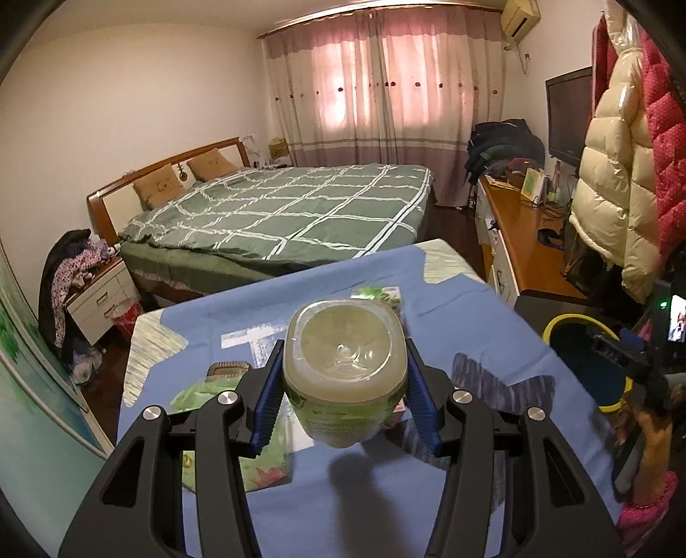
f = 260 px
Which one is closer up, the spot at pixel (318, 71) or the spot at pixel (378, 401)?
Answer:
The spot at pixel (378, 401)
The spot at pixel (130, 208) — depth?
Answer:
Around 1.62 m
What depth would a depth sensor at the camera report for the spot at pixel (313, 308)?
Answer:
Around 0.11 m
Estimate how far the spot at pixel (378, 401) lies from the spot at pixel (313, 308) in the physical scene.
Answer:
Around 0.05 m
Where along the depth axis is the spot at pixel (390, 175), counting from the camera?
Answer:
Around 1.83 m
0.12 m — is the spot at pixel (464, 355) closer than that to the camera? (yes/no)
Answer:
No
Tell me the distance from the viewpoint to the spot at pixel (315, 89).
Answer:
Around 2.61 m
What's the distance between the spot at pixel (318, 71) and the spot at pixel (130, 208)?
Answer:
Around 2.60 m
